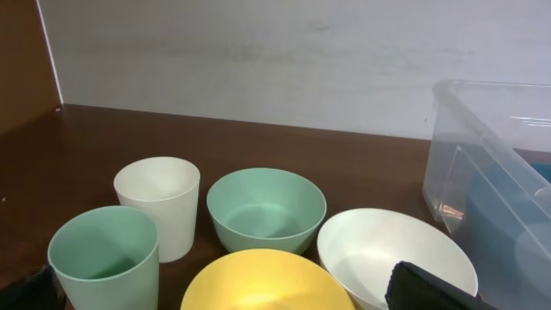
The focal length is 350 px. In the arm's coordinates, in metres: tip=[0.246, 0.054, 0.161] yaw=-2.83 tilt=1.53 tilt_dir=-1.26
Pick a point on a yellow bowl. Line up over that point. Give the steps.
Yellow bowl: pixel (264, 304)
Where the gripper would land: below the picture
Gap right in the picture ≈ 0.030 m
Gap up in the picture ≈ 0.127 m
Picture right, in the arm's axes = (cos(yaw), sin(yaw)) = (cos(-2.83), sin(-2.83)) = (-0.952, -0.307)
Picture up, in the arm's axes = (-sin(yaw), cos(yaw)) = (0.307, -0.952)
Move = gap right × picture right + gap up × picture up = 0.030 × (-0.952, -0.307) + 0.127 × (0.307, -0.952) = (0.010, -0.130) m
Goal = tip + move = (0.246, 0.054) + (0.010, -0.130) = (0.256, -0.076) m
Distance to move = √(0.010² + (-0.130)²) = 0.130 m
Lined up before the move (within 0.02 m)? 0.130 ≥ 0.02, so no
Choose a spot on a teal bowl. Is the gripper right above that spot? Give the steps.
Teal bowl: pixel (266, 203)
Where the gripper would land: below the picture
Gap right in the picture ≈ 0.044 m
Gap up in the picture ≈ 0.268 m
Picture right, in the arm's axes = (cos(yaw), sin(yaw)) = (cos(-2.83), sin(-2.83)) = (-0.952, -0.307)
Picture up, in the arm's axes = (-sin(yaw), cos(yaw)) = (0.307, -0.952)
Move = gap right × picture right + gap up × picture up = 0.044 × (-0.952, -0.307) + 0.268 × (0.307, -0.952) = (0.040, -0.269) m
Goal = tip + move = (0.246, 0.054) + (0.040, -0.269) = (0.286, -0.215) m
Distance to move = √(0.040² + (-0.269)²) = 0.272 m
Lined up (within 0.02 m)? 0.272 ≥ 0.02, so no
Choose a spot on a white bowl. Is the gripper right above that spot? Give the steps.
White bowl: pixel (370, 238)
Where the gripper would land: below the picture
Gap right in the picture ≈ 0.141 m
Gap up in the picture ≈ 0.196 m
Picture right, in the arm's axes = (cos(yaw), sin(yaw)) = (cos(-2.83), sin(-2.83)) = (-0.952, -0.307)
Picture up, in the arm's axes = (-sin(yaw), cos(yaw)) = (0.307, -0.952)
Move = gap right × picture right + gap up × picture up = 0.141 × (-0.952, -0.307) + 0.196 × (0.307, -0.952) = (-0.074, -0.230) m
Goal = tip + move = (0.246, 0.054) + (-0.074, -0.230) = (0.172, -0.176) m
Distance to move = √((-0.074)² + (-0.230)²) = 0.242 m
Lined up (within 0.02 m)? 0.242 ≥ 0.02, so no
